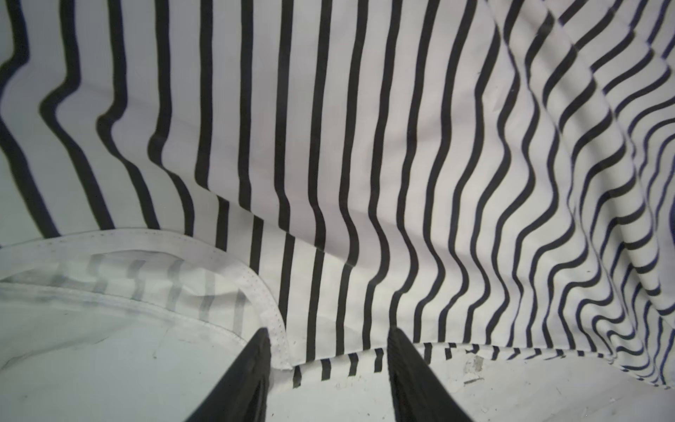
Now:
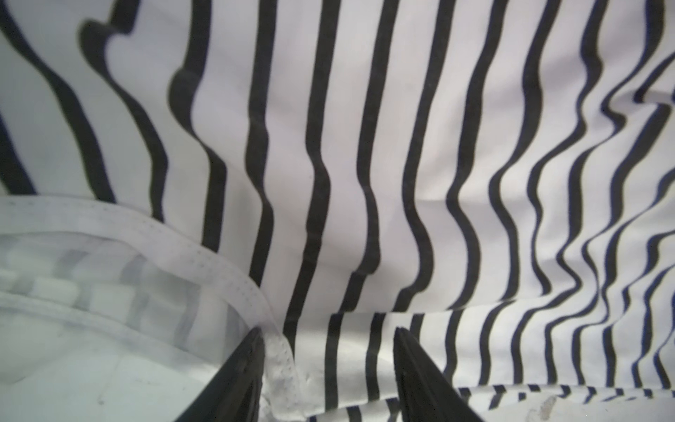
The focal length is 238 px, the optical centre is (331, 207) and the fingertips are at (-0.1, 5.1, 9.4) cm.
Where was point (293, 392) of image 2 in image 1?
[285, 352]
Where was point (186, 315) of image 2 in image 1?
[206, 296]
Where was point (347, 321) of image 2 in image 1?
[321, 300]
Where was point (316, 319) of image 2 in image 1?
[301, 299]
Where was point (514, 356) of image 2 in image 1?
[440, 323]
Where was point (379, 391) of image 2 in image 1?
[344, 349]
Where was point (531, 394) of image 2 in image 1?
[451, 349]
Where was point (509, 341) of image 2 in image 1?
[439, 313]
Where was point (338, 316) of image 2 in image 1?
[315, 296]
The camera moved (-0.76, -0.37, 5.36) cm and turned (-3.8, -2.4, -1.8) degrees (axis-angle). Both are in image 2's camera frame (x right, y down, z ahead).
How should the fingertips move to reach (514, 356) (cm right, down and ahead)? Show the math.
Same point in image 1: (440, 323)
Lens distortion: small
Without the rotation = (440, 323) rotated by (3.8, 2.4, 1.8) degrees = (445, 310)
Shift in x = 445 − 514 = -69 px
Pixels from centre = 445 − 331 = 114 px
Depth = (focal length × move right − pixels from centre × move ahead) / shift = (238 × (-0.76) − 114 × 5.36) / (-69) = (-180.88 − 611.04) / (-69) = -791.92 / (-69) = 11.5 cm
Right of the camera ≈ 8.9 cm
Down from the camera ≈ 6.8 cm
From the fingertips = (right, down, depth) − fingertips = (8.9, 6.8, 11.5) − (-0.1, 5.1, 9.4) = (9.0, 1.7, 2.1) cm
Would the fingertips close on that exact spot? no
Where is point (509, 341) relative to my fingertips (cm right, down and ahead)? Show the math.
Same point in image 1: (439, 313)
Lens distortion: small
Without the rotation = (439, 313) rotated by (3.8, 2.4, 1.8) degrees = (445, 300)
Shift in x = 445 − 509 = -64 px
Pixels from centre = 445 − 331 = 114 px
Depth = (focal length × move right − pixels from centre × move ahead) / shift = (238 × (-0.76) − 114 × 5.36) / (-64) = (-180.88 − 611.04) / (-64) = -791.92 / (-64) = 12.4 cm
Right of the camera ≈ 9.3 cm
Down from the camera ≈ 6.6 cm
From the fingertips = (right, down, depth) − fingertips = (9.3, 6.6, 12.4) − (-0.1, 5.1, 9.4) = (9.4, 1.5, 3.0) cm
Would the fingertips close on that exact spot? no
